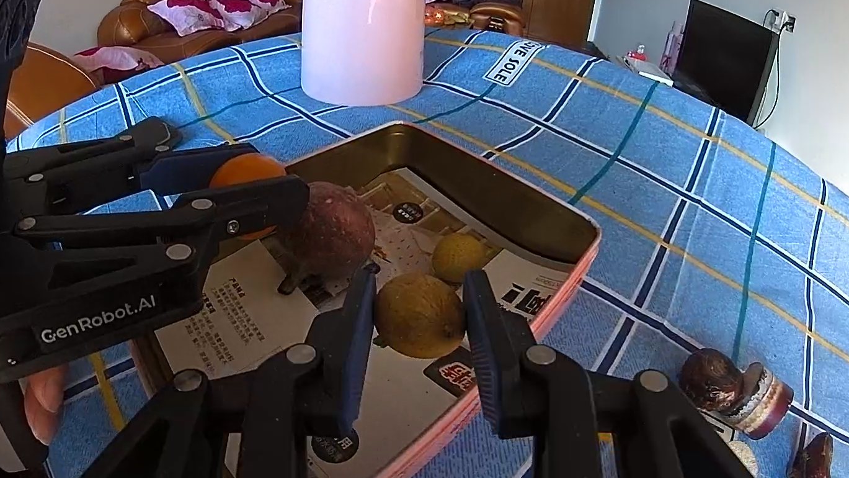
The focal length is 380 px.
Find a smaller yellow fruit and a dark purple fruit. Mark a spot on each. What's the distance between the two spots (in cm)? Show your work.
Smaller yellow fruit: at (457, 255), depth ≈ 18.9 cm
Dark purple fruit: at (328, 230), depth ≈ 16.8 cm
Gap in the image plane ≈ 6.2 cm
Depth gap = 18.9 - 16.8 = 2.1 cm
Straight-line distance = √(gap in the image plane² + depth gap²) = √(6.2² + 2.1²) = 6.5 cm
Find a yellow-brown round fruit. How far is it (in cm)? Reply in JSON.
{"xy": [419, 313], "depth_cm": 10.6}
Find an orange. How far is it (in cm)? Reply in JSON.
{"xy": [245, 170], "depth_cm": 14.7}
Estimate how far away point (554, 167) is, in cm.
30.2
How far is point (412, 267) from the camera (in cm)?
20.6
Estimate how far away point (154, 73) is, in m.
0.349
